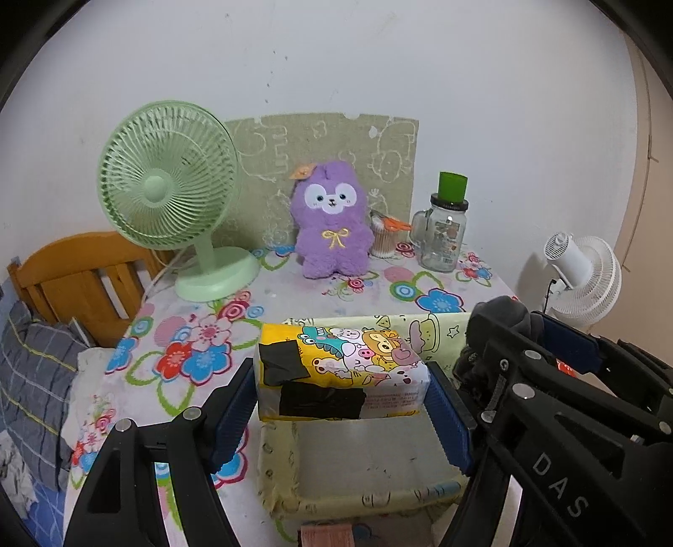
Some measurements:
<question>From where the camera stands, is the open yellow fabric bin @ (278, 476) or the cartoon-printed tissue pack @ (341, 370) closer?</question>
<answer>the cartoon-printed tissue pack</answer>
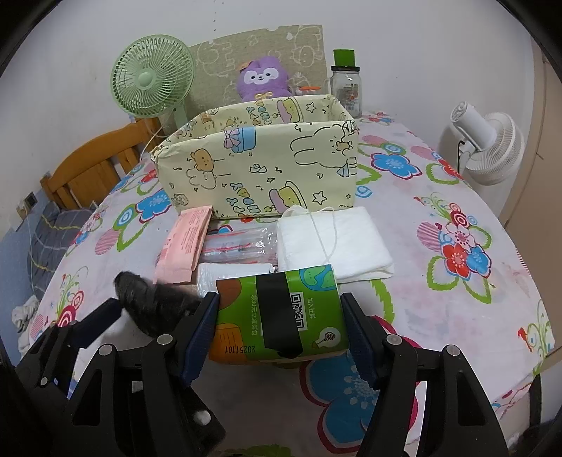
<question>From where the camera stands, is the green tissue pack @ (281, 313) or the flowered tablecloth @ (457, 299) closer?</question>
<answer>the green tissue pack</answer>
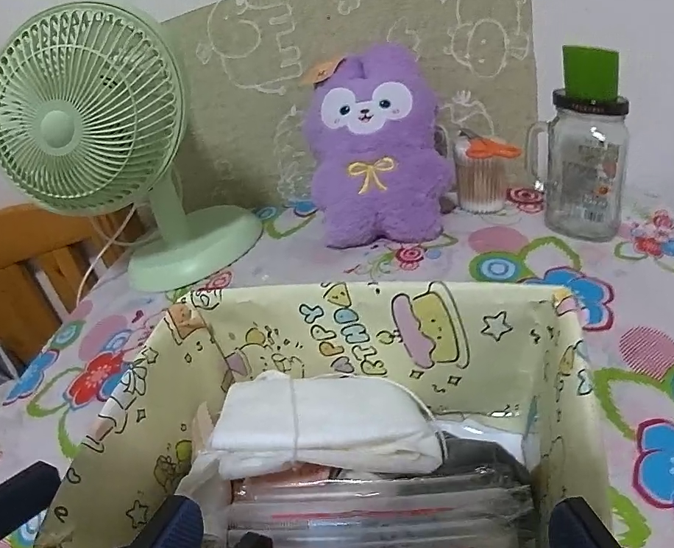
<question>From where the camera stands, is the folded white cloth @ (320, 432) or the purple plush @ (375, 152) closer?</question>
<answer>the folded white cloth</answer>
